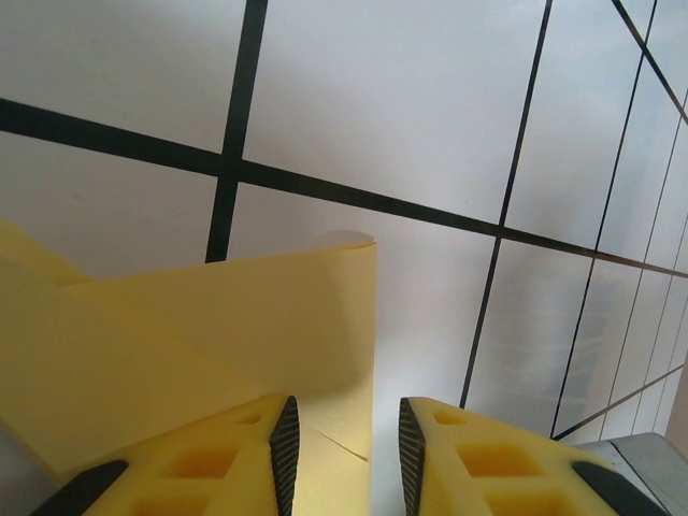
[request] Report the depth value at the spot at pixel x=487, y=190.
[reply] About 132 millimeters.
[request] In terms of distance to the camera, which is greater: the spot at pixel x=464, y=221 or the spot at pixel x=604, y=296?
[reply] The spot at pixel x=604, y=296.
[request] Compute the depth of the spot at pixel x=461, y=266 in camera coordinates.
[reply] About 131 millimeters.
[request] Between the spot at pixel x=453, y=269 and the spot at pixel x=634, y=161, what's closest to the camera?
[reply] The spot at pixel x=453, y=269.
